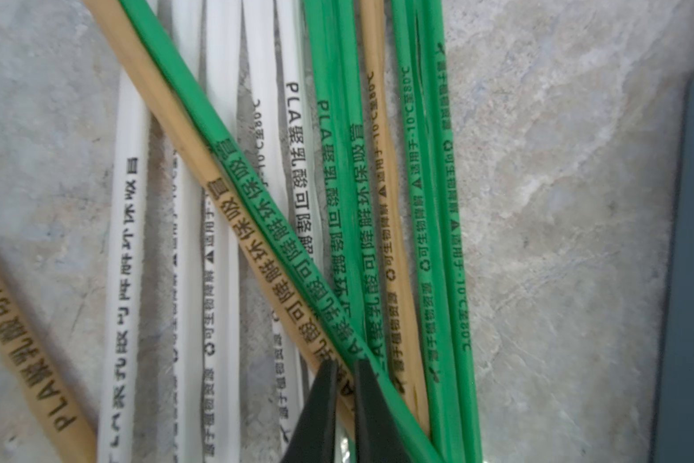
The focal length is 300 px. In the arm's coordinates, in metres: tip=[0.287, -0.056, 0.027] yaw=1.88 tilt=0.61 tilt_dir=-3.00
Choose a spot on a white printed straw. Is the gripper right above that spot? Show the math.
White printed straw: pixel (262, 22)
Where the gripper would land: (348, 369)
Offset right in the picture ≈ -0.031 m
Offset up in the picture ≈ 0.115 m
Picture right, in the arm's axes = (cos(yaw), sin(yaw)) = (cos(1.88), sin(1.88)) = (-0.304, 0.953)
Picture up, in the arm's axes = (-sin(yaw), cos(yaw)) = (-0.953, -0.304)
Move = offset right × picture right + offset up × picture up = -0.031 × (-0.304, 0.953) + 0.115 × (-0.953, -0.304) = (-0.100, -0.065) m
Goal = tip + move = (0.287, -0.056) + (-0.100, -0.065) = (0.187, -0.121) m
Length of the move = √((-0.100)² + (-0.065)²) = 0.119 m
Lined up (within 0.02 m)? 0.119 ≥ 0.02, so no
